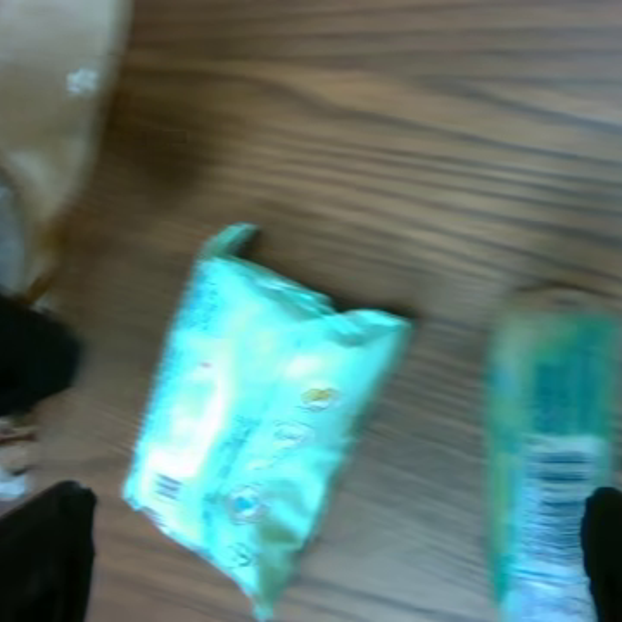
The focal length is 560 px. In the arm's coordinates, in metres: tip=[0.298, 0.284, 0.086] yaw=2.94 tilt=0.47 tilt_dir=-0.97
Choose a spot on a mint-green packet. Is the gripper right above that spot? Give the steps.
Mint-green packet: at (277, 363)
Going straight down, the gripper lands at: (452, 388)
Offset right in the picture ≈ -0.047 m
Offset up in the picture ≈ 0.011 m
Picture right, in the arm's axes = (cos(yaw), sin(yaw)) = (cos(2.94), sin(2.94)) = (-0.980, 0.200)
Picture up, in the arm's axes = (-sin(yaw), cos(yaw)) = (-0.200, -0.980)
Move = offset right · picture right + offset up · picture up = -0.047 · (-0.980, 0.200) + 0.011 · (-0.200, -0.980) = (0.044, -0.020) m
Goal = tip + move = (0.298, 0.284) + (0.044, -0.020) = (0.342, 0.264) m
Distance to move = √(0.044² + (-0.020)²) = 0.048 m
Lined up (within 0.02 m)? 0.048 ≥ 0.02, so no
